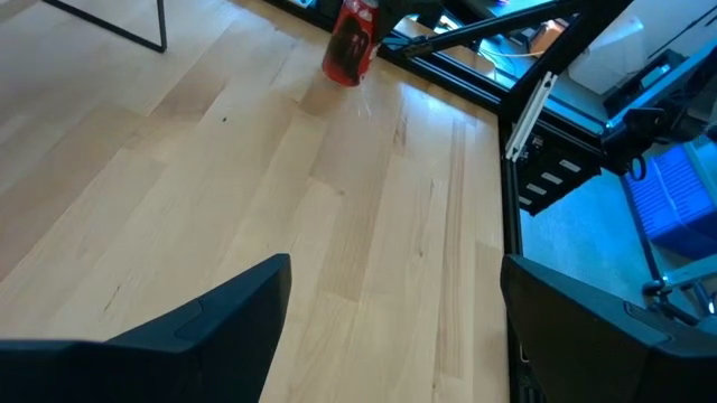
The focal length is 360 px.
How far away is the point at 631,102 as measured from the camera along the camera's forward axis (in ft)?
9.808

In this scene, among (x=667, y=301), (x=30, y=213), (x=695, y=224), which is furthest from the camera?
(x=695, y=224)

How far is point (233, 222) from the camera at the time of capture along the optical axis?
0.370 metres

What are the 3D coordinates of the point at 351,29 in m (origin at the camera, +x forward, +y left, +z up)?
(0.472, 0.014, 0.230)

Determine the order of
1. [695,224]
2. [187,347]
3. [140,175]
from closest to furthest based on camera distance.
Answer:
[187,347], [140,175], [695,224]

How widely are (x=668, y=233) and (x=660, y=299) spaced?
479mm

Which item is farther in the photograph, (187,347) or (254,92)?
(254,92)

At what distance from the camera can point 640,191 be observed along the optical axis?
2409 mm

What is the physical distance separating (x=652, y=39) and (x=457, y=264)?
140.12 inches

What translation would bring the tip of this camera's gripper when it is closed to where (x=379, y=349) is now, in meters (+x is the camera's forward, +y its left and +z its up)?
(0.247, -0.007, -0.124)

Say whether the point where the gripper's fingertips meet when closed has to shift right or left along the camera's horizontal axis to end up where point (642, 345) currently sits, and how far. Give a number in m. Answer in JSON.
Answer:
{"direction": "right", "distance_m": 0.036}

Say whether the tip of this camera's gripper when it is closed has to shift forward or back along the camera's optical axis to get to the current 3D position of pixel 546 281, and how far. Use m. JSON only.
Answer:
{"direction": "back", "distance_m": 0.025}

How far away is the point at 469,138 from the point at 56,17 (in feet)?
1.886

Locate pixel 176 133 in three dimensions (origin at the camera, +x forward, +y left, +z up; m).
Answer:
(0.398, 0.205, 0.079)

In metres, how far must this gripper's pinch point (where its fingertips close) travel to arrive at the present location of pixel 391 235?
0.327

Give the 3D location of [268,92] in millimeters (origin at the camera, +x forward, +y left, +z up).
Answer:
(482, 125, 151)

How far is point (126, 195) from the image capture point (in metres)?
0.343

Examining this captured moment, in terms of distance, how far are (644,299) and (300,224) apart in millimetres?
2214

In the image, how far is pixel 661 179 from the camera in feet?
7.575

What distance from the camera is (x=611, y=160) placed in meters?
0.707

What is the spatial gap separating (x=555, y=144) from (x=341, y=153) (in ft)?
1.497

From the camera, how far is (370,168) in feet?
1.573

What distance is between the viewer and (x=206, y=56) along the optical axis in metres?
0.475

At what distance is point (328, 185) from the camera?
0.439 m

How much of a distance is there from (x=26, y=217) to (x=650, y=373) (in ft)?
1.348

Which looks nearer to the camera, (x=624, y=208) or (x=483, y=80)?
(x=483, y=80)

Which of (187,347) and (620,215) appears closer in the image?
(187,347)
